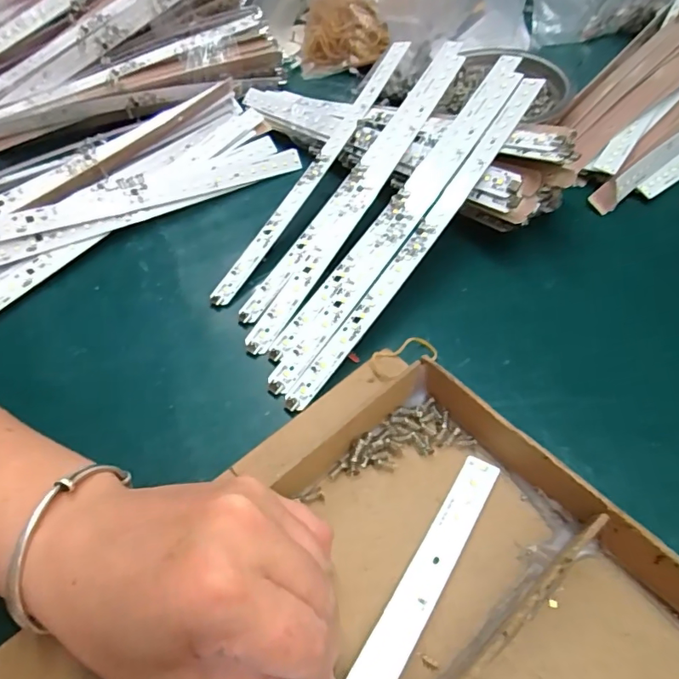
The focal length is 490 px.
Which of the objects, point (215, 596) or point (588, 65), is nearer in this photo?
point (215, 596)

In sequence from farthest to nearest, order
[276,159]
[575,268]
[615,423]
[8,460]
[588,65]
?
1. [588,65]
2. [276,159]
3. [575,268]
4. [615,423]
5. [8,460]

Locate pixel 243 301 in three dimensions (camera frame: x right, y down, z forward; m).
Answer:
(-0.067, -0.027, 0.345)

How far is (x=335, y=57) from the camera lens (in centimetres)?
52.2

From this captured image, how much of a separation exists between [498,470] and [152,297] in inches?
10.22

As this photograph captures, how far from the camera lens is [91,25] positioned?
17.97 inches

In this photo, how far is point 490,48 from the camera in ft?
1.51

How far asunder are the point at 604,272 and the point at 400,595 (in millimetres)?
258

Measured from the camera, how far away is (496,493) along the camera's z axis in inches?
9.82

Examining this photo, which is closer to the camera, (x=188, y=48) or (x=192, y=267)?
(x=192, y=267)

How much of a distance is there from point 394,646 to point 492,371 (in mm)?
160

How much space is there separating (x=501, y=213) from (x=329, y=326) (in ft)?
0.46

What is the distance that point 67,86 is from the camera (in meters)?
0.45

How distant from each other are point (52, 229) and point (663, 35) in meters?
0.55

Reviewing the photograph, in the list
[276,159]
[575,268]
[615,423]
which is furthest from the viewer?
[276,159]

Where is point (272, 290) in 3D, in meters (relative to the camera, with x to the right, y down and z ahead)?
(-0.046, -0.034, 0.341)

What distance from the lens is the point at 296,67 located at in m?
0.54

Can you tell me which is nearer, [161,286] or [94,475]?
[94,475]

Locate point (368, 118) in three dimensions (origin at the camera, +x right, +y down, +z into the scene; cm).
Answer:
(2.3, -17.8, 39.6)

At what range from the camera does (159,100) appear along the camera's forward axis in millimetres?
474

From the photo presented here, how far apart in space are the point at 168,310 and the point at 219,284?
0.04 m

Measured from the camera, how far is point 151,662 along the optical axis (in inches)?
6.22

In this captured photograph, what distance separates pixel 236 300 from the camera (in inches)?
13.64
